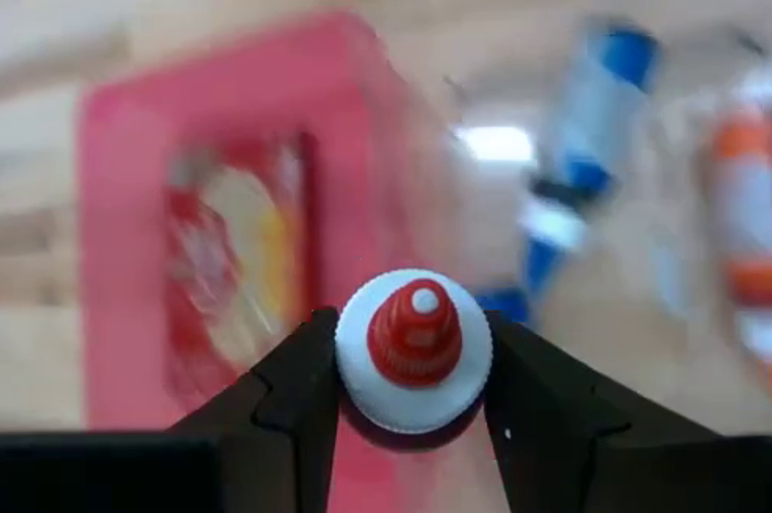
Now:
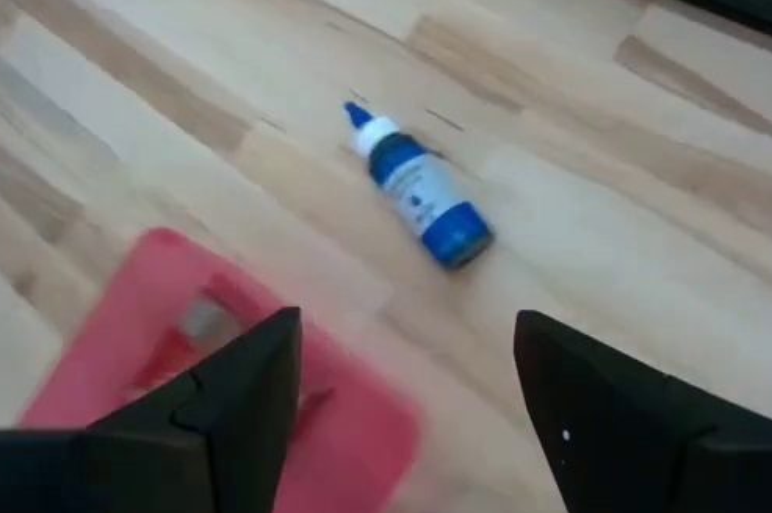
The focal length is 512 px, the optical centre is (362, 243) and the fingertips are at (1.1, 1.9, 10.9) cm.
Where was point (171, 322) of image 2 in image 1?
[164, 188]
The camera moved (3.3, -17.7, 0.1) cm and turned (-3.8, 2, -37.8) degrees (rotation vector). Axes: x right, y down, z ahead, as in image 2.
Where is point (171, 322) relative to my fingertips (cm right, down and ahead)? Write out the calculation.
Match in image 1: (164, 188)
Lens distortion: small
Corrected for the turn = (164, 188) rotated by (3.8, -2, 37.8) degrees = (230, 35)
Parallax in y = 35 - 322 = -287 px
Pixels from centre = 35 - 243 = -208 px
Depth = (focal length · move down - pixels from centre · move ahead) / parallax = (512 · (-17.7) - (-208) · 0.1) / (-287) = (-9062.4 - (-20.8)) / (-287) = -9041.6 / (-287) = 31.5 cm
Right of the camera = (x - centre x) · depth / focal length = (171 - 362) · 31.5 / 512 = -11.8 cm
Down from the camera = (y - centre y) · depth / focal length = (322 - 243) · 31.5 / 512 = 4.9 cm
Offset = (right, down, depth) - fingertips = (-11.8, 4.9, 31.5) - (1.1, 1.9, 10.9) = (-12.9, 3.0, 20.6) cm
Between the fingers? no
